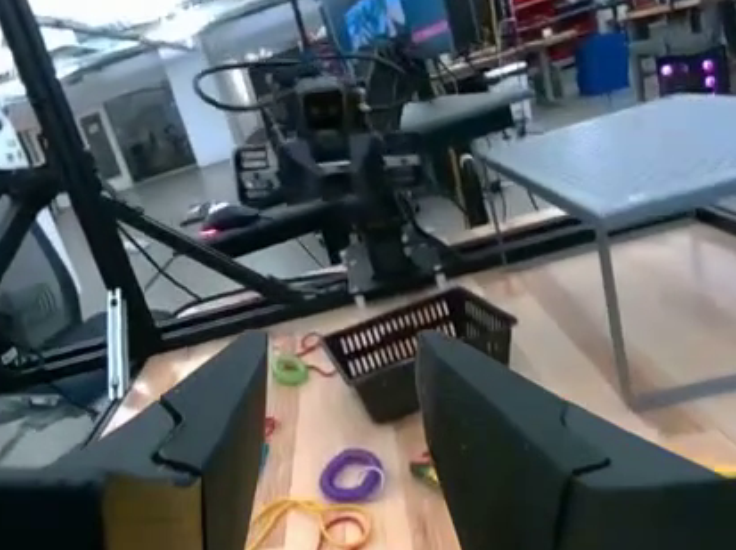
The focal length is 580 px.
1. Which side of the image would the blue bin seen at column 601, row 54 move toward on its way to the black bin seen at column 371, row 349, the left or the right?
Left
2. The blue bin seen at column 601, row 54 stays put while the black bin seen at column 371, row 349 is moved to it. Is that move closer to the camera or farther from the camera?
Farther
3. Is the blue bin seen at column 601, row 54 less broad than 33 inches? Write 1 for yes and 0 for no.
1
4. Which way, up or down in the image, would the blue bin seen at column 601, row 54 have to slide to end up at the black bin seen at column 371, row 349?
Down
